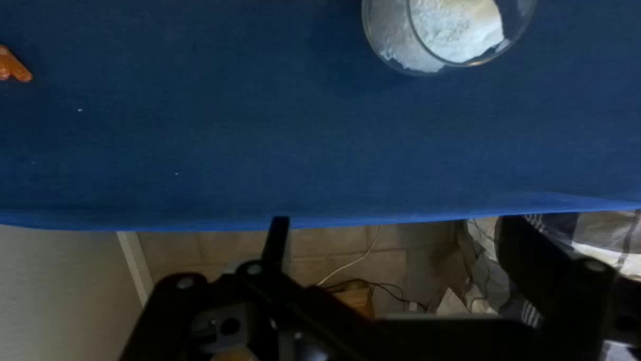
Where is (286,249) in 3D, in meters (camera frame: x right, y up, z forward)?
(-0.012, -0.024, 0.133)

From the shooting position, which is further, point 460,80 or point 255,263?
point 460,80

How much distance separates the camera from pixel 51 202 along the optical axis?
0.335 m

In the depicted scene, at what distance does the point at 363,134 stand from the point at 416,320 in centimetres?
25.0

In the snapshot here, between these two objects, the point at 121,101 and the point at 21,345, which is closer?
the point at 121,101

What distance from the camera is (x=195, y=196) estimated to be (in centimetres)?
34.3

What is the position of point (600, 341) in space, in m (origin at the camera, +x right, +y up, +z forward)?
(0.057, -0.033, 0.079)

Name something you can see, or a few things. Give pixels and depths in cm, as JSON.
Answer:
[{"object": "cup", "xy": [521, 24], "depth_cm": 20.8}, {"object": "cloth", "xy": [457, 29], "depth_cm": 21.1}]

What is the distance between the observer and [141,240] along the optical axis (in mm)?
1397

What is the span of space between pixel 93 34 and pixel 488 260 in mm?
961

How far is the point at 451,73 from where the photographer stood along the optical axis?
1.046 ft

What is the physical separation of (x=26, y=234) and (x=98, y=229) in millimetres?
722

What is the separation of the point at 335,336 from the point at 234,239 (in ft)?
4.536

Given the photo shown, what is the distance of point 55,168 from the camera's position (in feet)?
1.065

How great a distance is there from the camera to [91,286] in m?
1.120

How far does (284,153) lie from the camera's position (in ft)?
1.099

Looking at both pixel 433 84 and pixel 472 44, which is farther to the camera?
pixel 433 84

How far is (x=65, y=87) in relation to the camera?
302 millimetres
